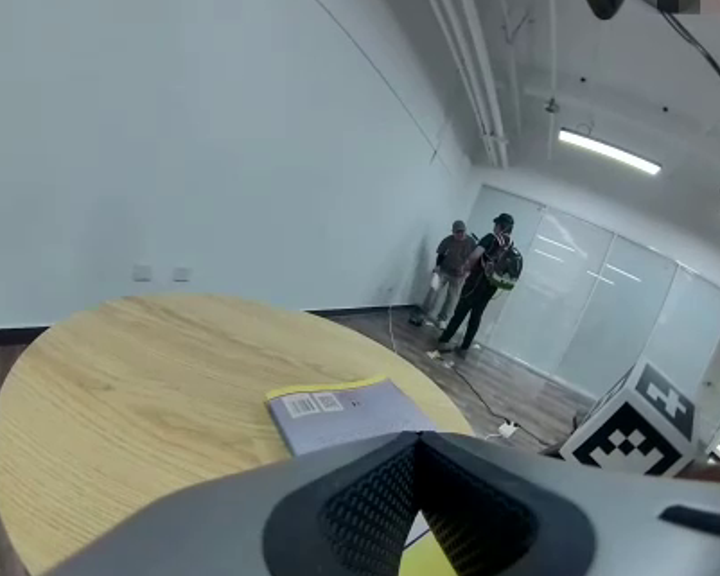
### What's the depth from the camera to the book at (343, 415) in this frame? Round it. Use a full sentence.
Along the camera's viewing axis, the book at (343, 415) is 30 cm out.

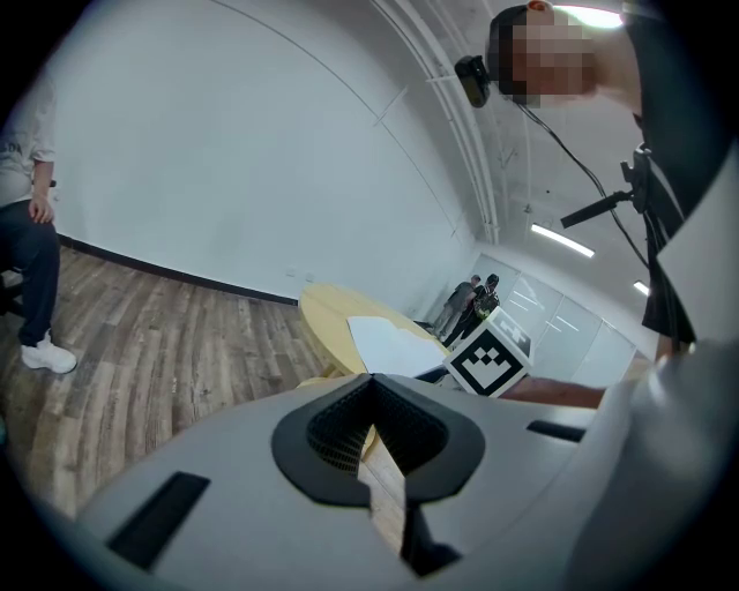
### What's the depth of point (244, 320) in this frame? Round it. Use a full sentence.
Along the camera's viewing axis, point (244, 320) is 118 cm out.

